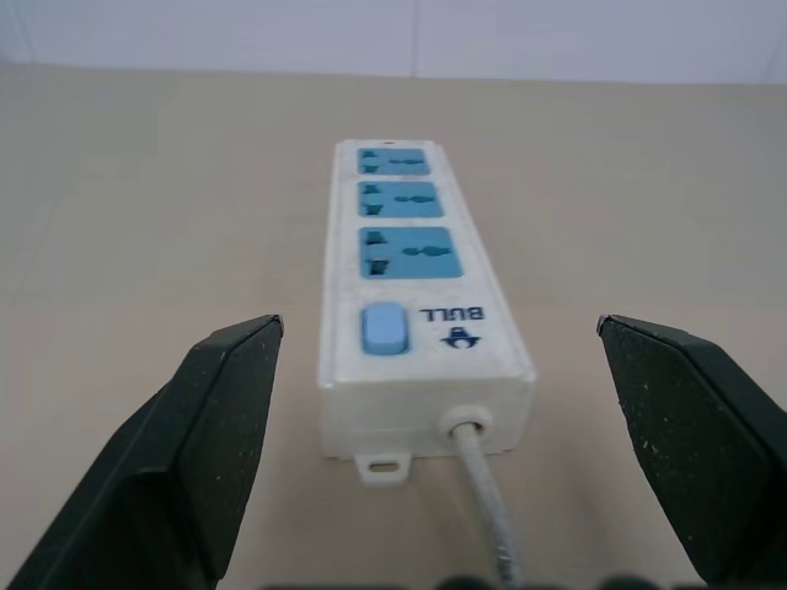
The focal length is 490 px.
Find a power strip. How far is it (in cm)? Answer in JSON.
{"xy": [424, 357], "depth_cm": 13.0}
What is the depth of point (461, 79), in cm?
46.6
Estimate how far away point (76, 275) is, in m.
0.210
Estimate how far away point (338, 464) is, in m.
0.140
